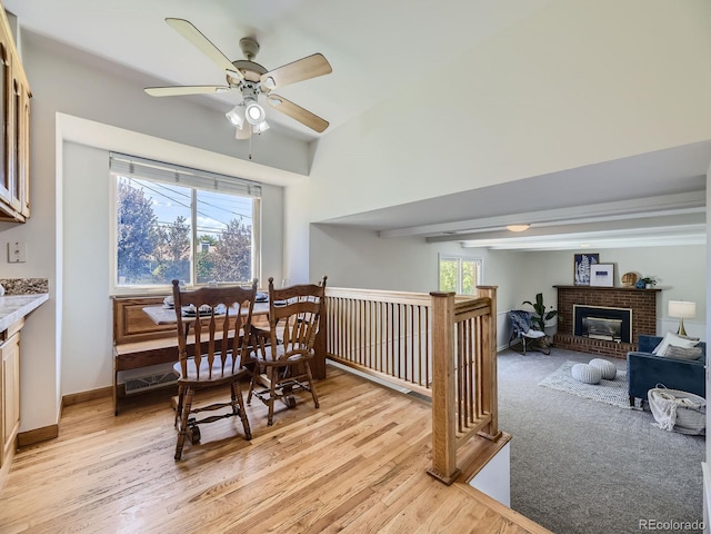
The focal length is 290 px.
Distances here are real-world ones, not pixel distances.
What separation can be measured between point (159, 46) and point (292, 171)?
1585mm

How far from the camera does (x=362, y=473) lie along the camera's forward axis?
1671 mm

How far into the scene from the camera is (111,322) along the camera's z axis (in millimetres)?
2785

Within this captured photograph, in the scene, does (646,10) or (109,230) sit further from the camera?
(109,230)

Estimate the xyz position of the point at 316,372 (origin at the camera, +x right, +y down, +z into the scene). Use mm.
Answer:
(-423, 1127, 3094)

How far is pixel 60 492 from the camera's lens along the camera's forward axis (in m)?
1.52

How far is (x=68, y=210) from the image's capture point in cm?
256

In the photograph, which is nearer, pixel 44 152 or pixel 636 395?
pixel 44 152

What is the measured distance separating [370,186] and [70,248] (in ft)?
9.11

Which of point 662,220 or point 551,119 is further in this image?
point 662,220

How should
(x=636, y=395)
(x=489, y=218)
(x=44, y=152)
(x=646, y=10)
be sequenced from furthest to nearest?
1. (x=636, y=395)
2. (x=489, y=218)
3. (x=44, y=152)
4. (x=646, y=10)

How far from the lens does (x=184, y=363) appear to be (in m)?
1.90

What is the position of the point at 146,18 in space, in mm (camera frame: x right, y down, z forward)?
(-1293, -1533, 1779)

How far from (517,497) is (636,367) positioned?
116 inches

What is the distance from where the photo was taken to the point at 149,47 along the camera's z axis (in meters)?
2.00

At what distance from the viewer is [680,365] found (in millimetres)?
3758

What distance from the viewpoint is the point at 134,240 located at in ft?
9.72

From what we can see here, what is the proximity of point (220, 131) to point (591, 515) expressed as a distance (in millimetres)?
4736

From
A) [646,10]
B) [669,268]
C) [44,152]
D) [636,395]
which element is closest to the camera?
[646,10]

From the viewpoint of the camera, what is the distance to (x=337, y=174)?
125 inches

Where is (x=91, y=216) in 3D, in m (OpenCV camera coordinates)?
(-2.46, -0.47, 2.68)

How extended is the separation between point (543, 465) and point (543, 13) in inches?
156

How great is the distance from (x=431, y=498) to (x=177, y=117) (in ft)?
11.1
